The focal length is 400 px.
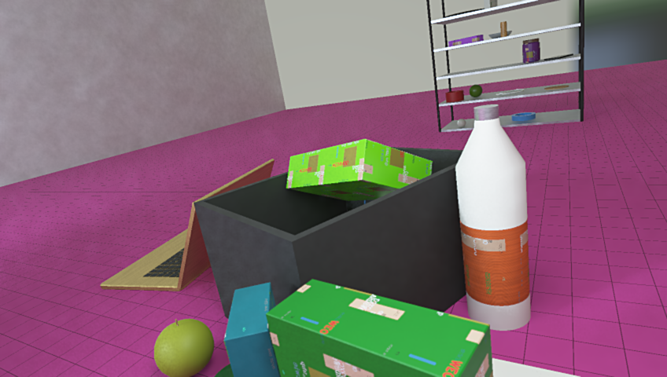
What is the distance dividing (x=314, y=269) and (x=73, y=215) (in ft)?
5.329

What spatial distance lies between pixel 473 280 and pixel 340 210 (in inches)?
13.67

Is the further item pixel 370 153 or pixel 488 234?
pixel 370 153

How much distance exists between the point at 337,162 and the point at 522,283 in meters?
0.315

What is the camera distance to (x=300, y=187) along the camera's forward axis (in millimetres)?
712

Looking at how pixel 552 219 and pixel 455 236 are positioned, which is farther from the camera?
pixel 552 219

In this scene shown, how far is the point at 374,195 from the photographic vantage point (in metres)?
0.705

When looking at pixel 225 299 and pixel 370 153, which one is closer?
pixel 370 153

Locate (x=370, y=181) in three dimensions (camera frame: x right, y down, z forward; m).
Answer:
(0.053, -0.011, 0.579)

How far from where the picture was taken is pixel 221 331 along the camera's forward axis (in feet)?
2.218

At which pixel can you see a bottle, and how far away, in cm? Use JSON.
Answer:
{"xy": [494, 225], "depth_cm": 52.0}

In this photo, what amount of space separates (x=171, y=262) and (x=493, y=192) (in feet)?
2.545

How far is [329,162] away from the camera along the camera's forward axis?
64.2cm

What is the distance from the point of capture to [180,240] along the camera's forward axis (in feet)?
3.656

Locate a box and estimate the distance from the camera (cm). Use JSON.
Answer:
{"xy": [355, 170], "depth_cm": 58.4}

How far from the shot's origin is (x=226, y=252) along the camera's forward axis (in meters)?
0.605

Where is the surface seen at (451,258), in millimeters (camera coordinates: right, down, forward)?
(185, 109, 622)

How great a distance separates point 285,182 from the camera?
2.471 feet

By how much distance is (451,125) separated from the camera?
2187mm
